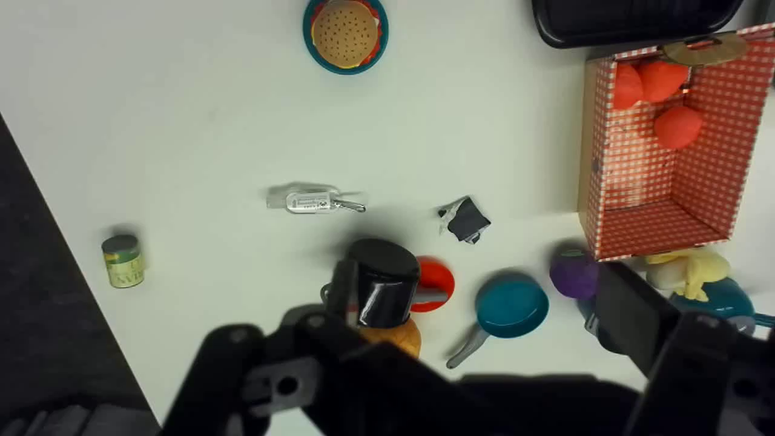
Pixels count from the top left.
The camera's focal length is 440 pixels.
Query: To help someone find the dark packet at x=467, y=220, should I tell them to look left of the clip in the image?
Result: no
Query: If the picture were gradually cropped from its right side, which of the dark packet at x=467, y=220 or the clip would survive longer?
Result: the clip
